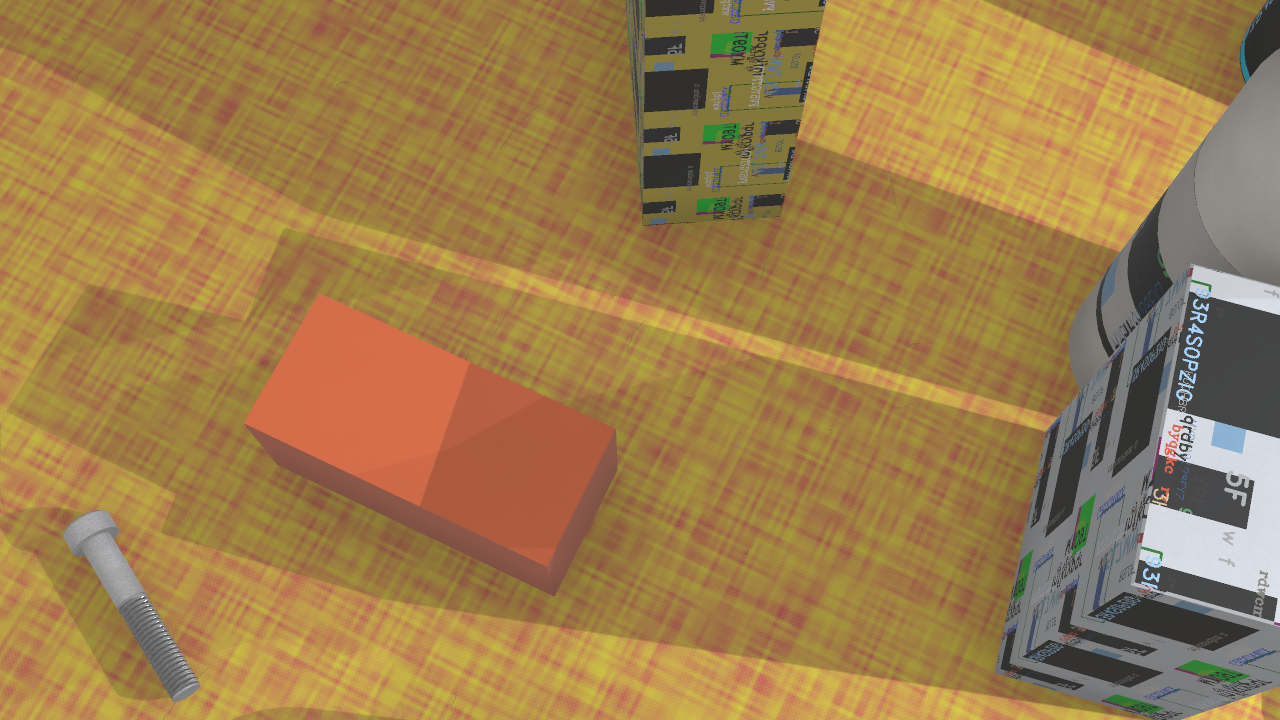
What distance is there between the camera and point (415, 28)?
2.224 feet

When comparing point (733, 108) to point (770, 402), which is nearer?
point (733, 108)

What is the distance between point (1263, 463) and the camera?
1.426ft

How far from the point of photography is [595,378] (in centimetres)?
62.4

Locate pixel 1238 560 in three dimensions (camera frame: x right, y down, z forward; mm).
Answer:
(165, 55, 426)

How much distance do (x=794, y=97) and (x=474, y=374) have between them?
0.153m

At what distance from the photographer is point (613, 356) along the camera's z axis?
627mm

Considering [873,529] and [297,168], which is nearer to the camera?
[873,529]

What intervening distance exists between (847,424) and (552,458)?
0.429 ft

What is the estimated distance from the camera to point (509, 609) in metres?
0.593

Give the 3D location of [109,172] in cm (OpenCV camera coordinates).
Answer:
(-22.5, -7.9, 65.4)

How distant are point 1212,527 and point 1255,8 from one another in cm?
34.3

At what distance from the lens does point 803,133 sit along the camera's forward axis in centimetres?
66.1

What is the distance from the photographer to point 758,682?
0.584m

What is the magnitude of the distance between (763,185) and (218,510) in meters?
0.250

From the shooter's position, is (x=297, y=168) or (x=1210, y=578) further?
(x=297, y=168)

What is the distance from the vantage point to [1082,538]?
0.499m
